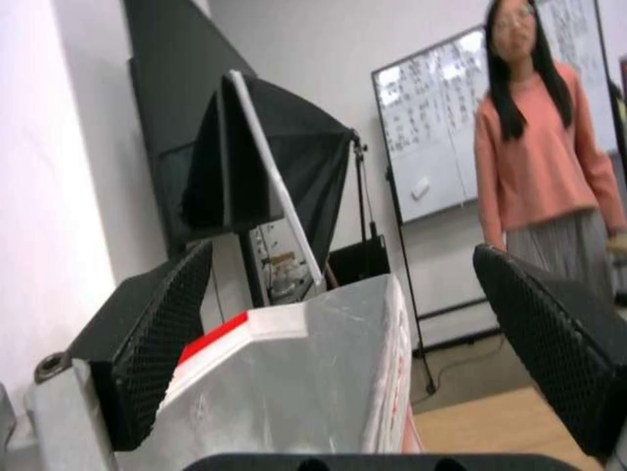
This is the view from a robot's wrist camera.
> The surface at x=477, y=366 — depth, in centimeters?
Approx. 230.3 centimeters.
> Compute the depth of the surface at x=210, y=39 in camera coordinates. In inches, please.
Approx. 43.1 inches.
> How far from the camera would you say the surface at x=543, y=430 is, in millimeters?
Approx. 511 millimeters.
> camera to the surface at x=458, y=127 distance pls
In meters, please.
Approx. 2.227 meters.
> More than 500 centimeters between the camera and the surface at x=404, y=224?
Nope.
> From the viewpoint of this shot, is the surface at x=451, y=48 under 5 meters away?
Yep.
